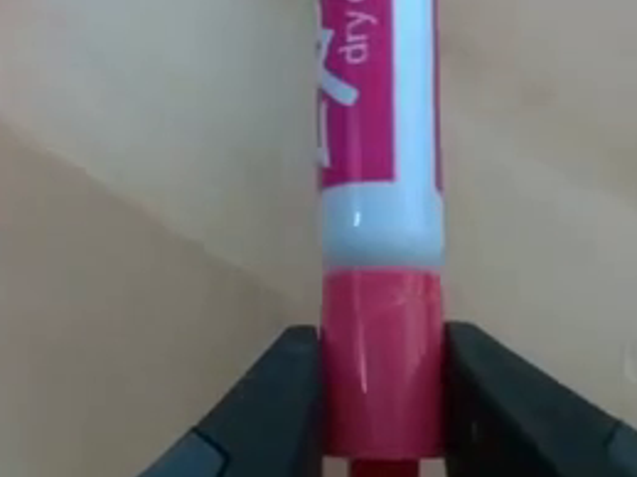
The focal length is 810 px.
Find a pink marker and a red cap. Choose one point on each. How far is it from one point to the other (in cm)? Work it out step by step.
Pink marker: pixel (379, 165), depth ≈ 10.1 cm
Red cap: pixel (379, 301), depth ≈ 9.9 cm
Difference in the image plane ≈ 1.7 cm
Depth difference = 10.1 - 9.9 = 0.2 cm
Straight-line distance = sqrt(difference in the image plane^2 + depth difference^2) = sqrt(1.7^2 + 0.2^2) = 1.7 cm
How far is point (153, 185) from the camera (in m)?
0.134
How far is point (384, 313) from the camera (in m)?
0.098
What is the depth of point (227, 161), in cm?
13.5
